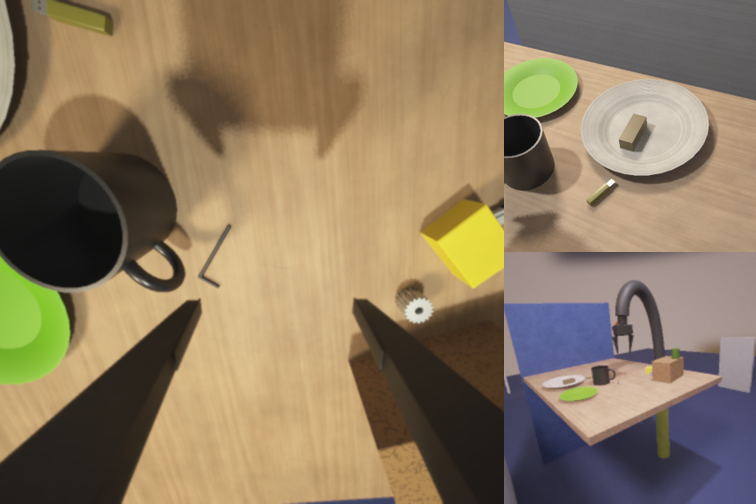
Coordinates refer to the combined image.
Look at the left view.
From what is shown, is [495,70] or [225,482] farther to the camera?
[225,482]

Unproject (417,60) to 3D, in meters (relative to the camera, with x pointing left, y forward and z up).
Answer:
(-0.126, 0.206, 0.145)

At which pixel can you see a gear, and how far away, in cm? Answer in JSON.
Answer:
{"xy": [414, 305], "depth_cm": 24.2}

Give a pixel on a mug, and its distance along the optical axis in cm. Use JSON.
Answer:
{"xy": [79, 219], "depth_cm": 26.4}

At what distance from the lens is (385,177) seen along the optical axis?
234mm

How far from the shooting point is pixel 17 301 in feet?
1.000

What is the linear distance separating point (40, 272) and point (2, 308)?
155 millimetres

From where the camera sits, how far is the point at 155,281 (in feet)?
0.676

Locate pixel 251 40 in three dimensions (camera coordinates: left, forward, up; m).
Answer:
(-0.001, 0.216, 0.159)

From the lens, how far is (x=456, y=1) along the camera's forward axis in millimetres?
193

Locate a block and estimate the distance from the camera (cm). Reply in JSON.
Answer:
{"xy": [471, 242], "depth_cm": 21.2}

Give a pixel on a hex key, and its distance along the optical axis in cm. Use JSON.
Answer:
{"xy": [212, 256], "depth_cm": 26.9}

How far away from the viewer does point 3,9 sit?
0.210 meters

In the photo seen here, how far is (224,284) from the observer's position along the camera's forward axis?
281mm

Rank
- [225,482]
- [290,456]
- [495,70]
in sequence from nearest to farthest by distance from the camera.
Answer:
[495,70], [290,456], [225,482]

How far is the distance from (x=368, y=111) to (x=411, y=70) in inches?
1.62

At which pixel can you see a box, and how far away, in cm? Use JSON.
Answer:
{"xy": [496, 380], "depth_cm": 20.7}

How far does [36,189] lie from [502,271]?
0.392 m

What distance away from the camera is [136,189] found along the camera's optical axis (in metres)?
0.199

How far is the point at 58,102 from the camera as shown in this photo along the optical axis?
245 millimetres

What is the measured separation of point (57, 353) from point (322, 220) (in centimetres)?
29.4
